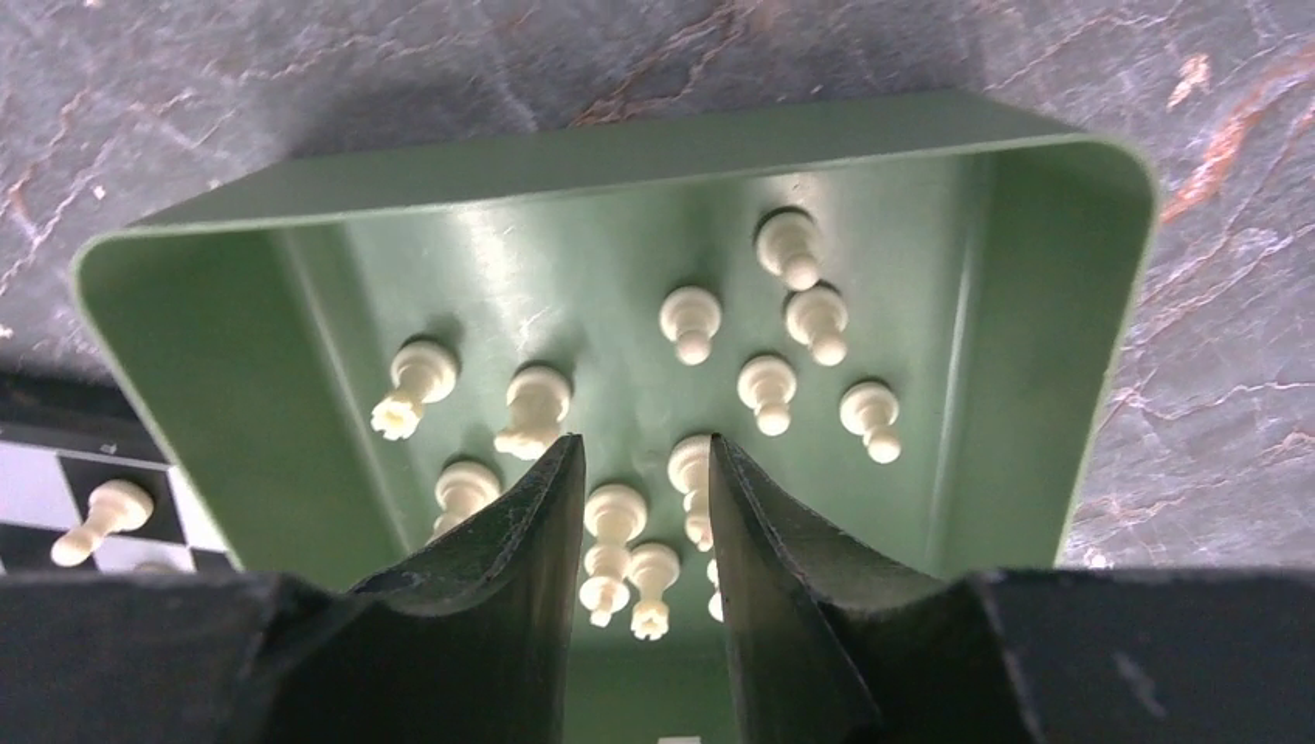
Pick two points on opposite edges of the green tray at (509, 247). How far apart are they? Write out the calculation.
Real size ≈ 18.0 cm
Opposite edges: (163, 444), (1119, 338)
Size in pixels = sqrt((1119 - 163)^2 + (444 - 338)^2) = 962 px
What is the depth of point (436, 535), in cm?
21.0
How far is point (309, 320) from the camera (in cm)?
17.9
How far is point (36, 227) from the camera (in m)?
0.173
